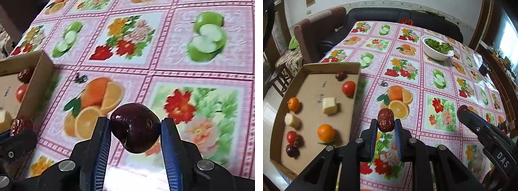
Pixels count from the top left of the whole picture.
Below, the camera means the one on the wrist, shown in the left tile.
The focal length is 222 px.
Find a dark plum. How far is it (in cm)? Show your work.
Position in the image: (136, 132)
Edges: (118, 140), (153, 112)
Size in pixels = √((153 - 118)² + (140 - 112)²) = 45 px
Actual size ≈ 2.4 cm
Depth = focal length · actual size / size in pixels = 222 · 2.4 / 45 = 11.8 cm
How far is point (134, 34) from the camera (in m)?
0.320
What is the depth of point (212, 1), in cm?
29.8
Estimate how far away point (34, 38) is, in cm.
44.9
